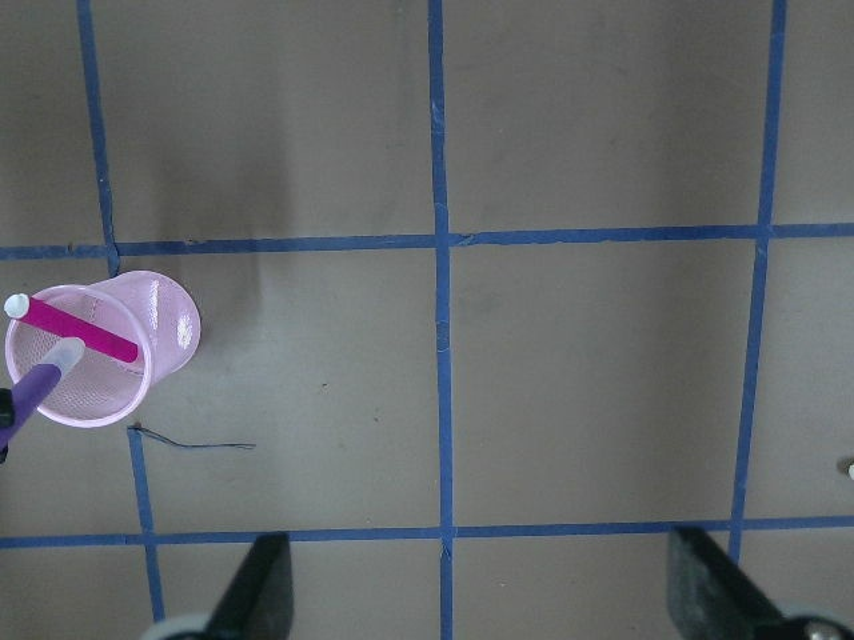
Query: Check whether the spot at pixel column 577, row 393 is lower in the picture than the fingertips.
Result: No
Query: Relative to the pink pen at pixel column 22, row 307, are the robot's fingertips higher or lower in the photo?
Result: Lower
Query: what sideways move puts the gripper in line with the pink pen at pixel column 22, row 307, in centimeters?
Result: Left: 24.6 cm
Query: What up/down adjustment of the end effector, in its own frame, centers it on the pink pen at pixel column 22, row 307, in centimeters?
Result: Up: 4.3 cm
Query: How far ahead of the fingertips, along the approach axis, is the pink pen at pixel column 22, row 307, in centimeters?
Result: About 19.9 cm
